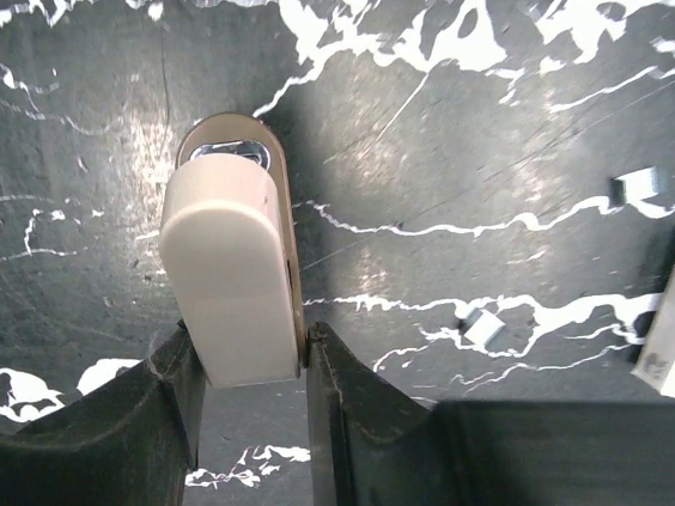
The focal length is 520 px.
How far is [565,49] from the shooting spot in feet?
0.552

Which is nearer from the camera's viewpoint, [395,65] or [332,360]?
[332,360]

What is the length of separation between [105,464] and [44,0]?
14.9 cm

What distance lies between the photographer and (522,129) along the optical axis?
0.174 metres

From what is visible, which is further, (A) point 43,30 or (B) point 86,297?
(B) point 86,297

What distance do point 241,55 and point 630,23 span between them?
11.9 centimetres

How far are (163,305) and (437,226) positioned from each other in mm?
99

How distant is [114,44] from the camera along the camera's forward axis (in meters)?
0.155

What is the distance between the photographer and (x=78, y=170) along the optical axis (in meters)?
0.164

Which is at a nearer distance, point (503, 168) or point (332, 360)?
point (332, 360)

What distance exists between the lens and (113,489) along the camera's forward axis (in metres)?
0.063

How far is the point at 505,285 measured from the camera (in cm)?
18.8

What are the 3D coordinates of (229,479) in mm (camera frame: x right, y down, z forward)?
(-43, 90, 200)

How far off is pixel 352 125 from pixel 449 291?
0.219 feet

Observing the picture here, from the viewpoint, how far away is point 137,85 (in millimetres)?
159

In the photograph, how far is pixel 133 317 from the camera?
0.179m

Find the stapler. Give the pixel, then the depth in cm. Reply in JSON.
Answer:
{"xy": [236, 264], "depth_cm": 9.2}

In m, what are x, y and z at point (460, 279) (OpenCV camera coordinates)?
(0.042, 0.009, 0.186)
